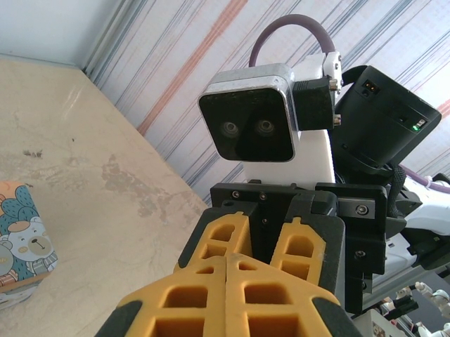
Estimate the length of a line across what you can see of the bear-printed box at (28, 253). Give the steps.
Physical size ~ 12.4 cm
Opposite edges: (28, 192), (28, 297)
Size in the image = 297 - 192 = 105 px
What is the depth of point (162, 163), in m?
0.74
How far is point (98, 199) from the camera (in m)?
0.51
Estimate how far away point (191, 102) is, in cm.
77.9
